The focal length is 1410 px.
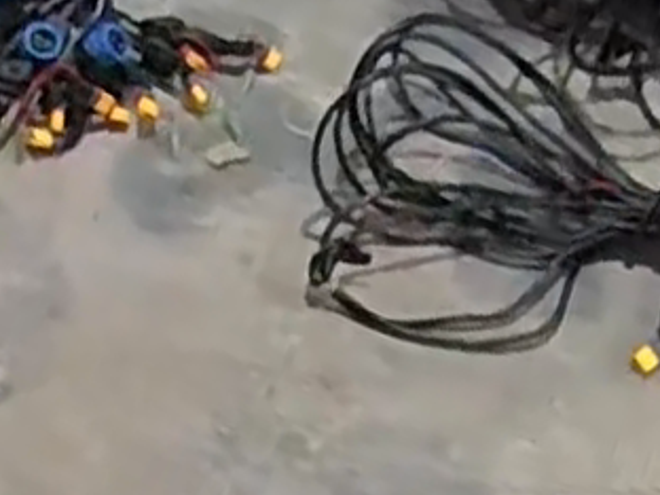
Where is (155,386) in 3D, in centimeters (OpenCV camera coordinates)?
(-12.7, 10.1, 101.2)

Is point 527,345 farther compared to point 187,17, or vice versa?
point 187,17

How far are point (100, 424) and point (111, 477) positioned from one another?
44 mm

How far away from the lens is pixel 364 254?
1063 millimetres

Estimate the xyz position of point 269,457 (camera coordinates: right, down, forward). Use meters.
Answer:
(-0.042, 0.148, 0.983)

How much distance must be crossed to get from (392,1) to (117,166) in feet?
0.99

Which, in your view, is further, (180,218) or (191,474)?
(180,218)

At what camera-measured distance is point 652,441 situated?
997mm

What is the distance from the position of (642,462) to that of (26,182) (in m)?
0.52

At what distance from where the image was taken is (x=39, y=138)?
1139 mm

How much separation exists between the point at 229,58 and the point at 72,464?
39.6 cm

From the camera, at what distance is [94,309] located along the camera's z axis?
1.05 m

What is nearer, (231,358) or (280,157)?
(231,358)

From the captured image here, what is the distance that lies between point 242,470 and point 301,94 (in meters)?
0.36

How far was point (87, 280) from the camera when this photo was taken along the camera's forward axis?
3.515 feet

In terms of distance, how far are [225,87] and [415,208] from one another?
0.694ft

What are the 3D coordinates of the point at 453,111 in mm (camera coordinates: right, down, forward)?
(98, -108, 1128)

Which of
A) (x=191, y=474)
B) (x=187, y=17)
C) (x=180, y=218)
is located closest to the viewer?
(x=191, y=474)

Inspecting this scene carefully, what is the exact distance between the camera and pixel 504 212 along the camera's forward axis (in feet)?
3.56

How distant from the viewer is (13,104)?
45.60 inches

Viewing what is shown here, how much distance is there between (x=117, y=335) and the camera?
103.8 cm

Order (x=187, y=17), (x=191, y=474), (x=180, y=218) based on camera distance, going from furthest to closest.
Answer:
(x=187, y=17) > (x=180, y=218) > (x=191, y=474)

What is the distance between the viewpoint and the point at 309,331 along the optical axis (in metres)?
1.05
